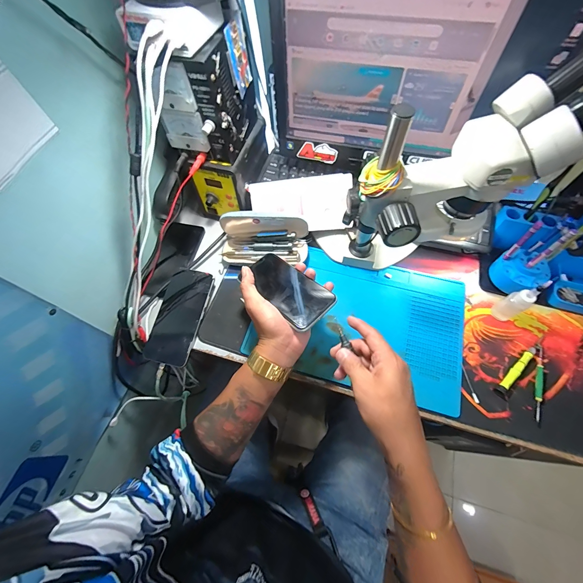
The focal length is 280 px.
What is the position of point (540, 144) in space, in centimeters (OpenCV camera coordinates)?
(26.5, -15.7, 30.3)

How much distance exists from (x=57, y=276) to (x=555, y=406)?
0.76 m

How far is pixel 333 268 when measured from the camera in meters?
0.53

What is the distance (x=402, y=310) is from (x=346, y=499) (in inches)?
13.43

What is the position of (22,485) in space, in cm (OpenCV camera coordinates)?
(-37.5, 27.0, 39.7)

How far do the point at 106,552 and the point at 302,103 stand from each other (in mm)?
587

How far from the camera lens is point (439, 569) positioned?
264 millimetres

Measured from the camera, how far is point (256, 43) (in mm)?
559

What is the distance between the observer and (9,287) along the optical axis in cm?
32.4

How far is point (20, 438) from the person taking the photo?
0.38 meters

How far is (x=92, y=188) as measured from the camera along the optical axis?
15.88 inches

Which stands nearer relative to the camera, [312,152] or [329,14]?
[329,14]

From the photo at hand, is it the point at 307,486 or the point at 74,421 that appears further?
the point at 307,486

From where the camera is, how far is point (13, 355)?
348mm

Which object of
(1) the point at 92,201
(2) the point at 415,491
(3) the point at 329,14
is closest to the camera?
(2) the point at 415,491

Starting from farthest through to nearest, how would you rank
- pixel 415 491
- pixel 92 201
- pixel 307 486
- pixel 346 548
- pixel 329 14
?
pixel 307 486 > pixel 346 548 > pixel 92 201 > pixel 329 14 > pixel 415 491

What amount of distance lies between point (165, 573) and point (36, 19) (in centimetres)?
57.2

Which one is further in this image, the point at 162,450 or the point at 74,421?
the point at 74,421

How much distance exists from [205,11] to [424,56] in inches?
10.70

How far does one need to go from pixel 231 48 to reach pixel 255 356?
0.42 meters

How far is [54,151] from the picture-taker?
33.9 centimetres

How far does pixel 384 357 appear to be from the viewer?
31.5 centimetres

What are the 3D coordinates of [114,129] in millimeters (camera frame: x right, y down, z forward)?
(-254, -232, 409)
